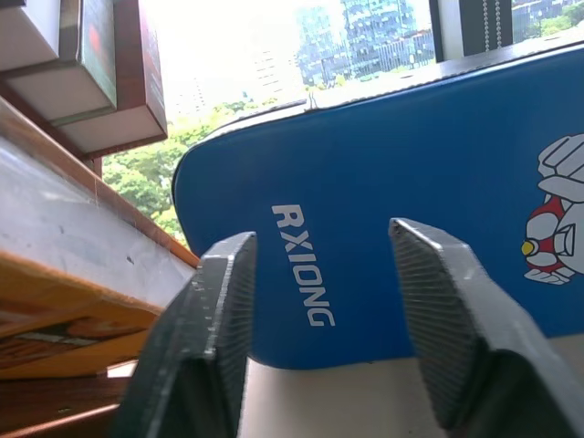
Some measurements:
(1) For the log: distance between point [533, 280] and point [532, 144]?
[1] 10.5 cm [2] 7.3 cm [3] 15.1 cm [4] 5.1 cm
Solution: 2
(2) From the camera's point of view, which is nearer: point [46, 307] or point [532, 144]?
[1] point [46, 307] [2] point [532, 144]
Solution: 1
(3) How far into the scene is point [72, 316], counting from the camera?
[1] 115.7 cm [2] 12.0 cm [3] 54.4 cm [4] 25.6 cm
Solution: 2
(4) Depth reading at point [422, 145]?
[1] 23.0 cm [2] 35.1 cm [3] 53.6 cm [4] 15.0 cm
Solution: 4
(5) Estimate the camera's range to point [439, 175].
[1] 15.6 cm [2] 6.1 cm [3] 3.9 cm [4] 9.8 cm
Solution: 1
